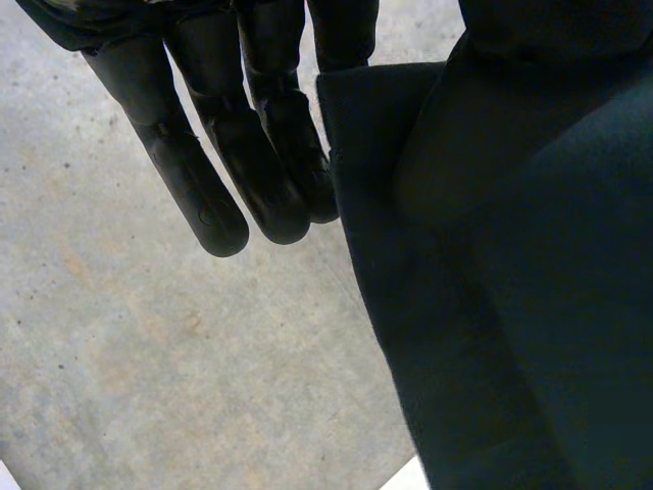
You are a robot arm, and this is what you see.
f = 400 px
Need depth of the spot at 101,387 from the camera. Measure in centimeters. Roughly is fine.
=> 61 cm.
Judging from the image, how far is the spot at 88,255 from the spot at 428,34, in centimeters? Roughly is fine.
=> 79 cm.
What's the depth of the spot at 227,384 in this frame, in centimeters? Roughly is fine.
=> 65 cm.
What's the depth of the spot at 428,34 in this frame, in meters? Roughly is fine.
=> 0.85 m.
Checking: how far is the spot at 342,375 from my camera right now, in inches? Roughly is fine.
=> 27 in.
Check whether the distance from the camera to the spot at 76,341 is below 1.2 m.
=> Yes.
